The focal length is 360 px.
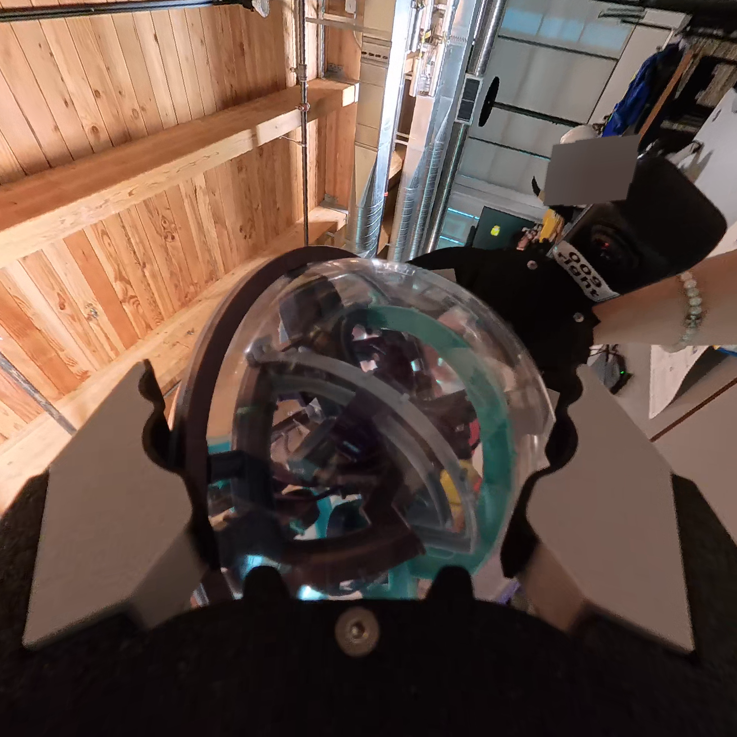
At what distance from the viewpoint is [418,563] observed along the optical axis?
0.362ft

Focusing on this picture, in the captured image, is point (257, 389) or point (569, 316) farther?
point (569, 316)

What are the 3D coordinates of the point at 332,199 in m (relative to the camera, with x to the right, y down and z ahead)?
(-0.477, -2.111, 4.649)

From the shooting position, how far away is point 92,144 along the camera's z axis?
80.72 inches

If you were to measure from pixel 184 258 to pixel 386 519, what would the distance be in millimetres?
3353

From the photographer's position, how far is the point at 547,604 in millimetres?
63

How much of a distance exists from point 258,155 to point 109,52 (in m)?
1.390

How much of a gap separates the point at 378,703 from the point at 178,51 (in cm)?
324.4

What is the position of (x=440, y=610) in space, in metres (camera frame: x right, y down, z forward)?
(0.010, 0.035, 0.051)

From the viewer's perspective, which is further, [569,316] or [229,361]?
[569,316]

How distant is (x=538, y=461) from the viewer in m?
0.128

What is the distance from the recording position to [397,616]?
5.0cm

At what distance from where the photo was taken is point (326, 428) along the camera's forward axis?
11.3cm

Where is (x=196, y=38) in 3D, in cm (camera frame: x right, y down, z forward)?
(-110.7, -210.4, 238.2)

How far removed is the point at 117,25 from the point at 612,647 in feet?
9.774

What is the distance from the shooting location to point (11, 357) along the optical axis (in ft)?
6.734

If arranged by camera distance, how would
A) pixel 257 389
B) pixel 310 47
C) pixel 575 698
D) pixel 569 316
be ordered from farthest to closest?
pixel 310 47 > pixel 569 316 > pixel 257 389 > pixel 575 698

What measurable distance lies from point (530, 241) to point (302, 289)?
5452 millimetres

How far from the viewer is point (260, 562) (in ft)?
0.328

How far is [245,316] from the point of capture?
0.118 m

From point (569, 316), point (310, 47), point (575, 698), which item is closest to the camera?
point (575, 698)
